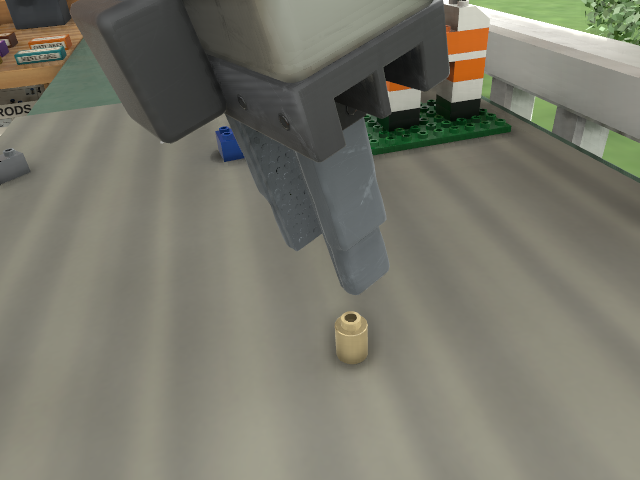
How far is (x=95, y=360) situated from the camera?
25.0cm

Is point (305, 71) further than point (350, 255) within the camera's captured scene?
No

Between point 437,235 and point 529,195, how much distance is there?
9.1cm

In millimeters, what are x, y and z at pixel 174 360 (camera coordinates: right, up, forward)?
(-73, -61, 247)

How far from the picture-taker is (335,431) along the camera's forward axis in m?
0.207

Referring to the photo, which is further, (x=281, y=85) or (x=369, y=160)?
(x=369, y=160)

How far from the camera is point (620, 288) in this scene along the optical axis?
27.2cm

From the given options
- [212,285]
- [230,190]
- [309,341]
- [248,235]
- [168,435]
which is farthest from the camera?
[230,190]

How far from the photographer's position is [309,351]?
0.809ft

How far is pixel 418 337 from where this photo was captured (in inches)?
9.85

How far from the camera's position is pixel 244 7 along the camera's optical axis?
9.7 centimetres

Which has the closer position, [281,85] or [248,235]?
[281,85]

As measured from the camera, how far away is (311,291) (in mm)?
286

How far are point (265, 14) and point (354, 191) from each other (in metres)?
0.078

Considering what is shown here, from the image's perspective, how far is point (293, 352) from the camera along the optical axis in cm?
24.7

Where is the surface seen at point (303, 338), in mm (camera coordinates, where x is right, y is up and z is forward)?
(-9, -51, 255)

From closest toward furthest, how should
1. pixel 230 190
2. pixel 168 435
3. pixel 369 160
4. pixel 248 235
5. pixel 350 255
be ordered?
pixel 369 160 → pixel 350 255 → pixel 168 435 → pixel 248 235 → pixel 230 190

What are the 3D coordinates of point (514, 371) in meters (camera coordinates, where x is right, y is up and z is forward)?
(0.090, -0.061, 0.228)

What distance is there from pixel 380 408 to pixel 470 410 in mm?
39

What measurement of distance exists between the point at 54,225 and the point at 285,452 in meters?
0.270

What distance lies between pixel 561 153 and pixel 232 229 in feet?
0.943

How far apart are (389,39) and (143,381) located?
7.74 inches

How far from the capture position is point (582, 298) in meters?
0.267
